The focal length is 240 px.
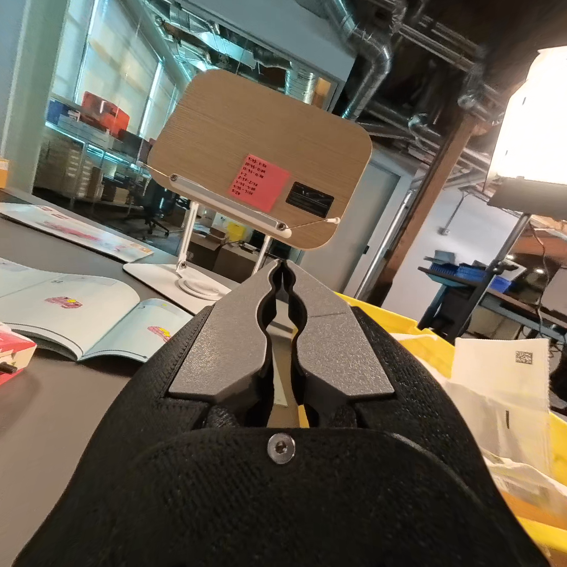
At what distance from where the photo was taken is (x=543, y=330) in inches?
73.37

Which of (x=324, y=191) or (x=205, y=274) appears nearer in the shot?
(x=324, y=191)

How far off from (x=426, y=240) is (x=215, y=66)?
467.9 cm

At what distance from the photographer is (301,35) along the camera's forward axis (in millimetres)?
2293

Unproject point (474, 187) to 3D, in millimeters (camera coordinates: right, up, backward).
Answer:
(3329, 1671, -4148)

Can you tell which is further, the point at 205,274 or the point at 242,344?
the point at 205,274

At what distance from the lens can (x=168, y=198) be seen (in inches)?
144.13

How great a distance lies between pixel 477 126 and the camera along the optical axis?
8.699ft

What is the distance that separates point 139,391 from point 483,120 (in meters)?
3.57

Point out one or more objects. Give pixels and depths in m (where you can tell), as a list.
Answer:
- yellow bin [413, 330]
- open instruction booklet [76, 309]: 0.222 m
- wooden book stand [260, 172]: 0.395 m

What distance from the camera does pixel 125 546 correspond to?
3.8 cm

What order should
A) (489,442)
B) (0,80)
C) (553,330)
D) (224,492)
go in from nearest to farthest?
(224,492), (489,442), (553,330), (0,80)

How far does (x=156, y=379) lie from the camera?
0.224 feet

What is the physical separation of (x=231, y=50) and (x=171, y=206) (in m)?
2.23

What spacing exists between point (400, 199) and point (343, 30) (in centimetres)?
242.3

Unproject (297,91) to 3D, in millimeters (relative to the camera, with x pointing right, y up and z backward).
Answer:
(217, 2899, -3600)

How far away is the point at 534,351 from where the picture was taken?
0.701 feet

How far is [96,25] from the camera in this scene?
10.360ft
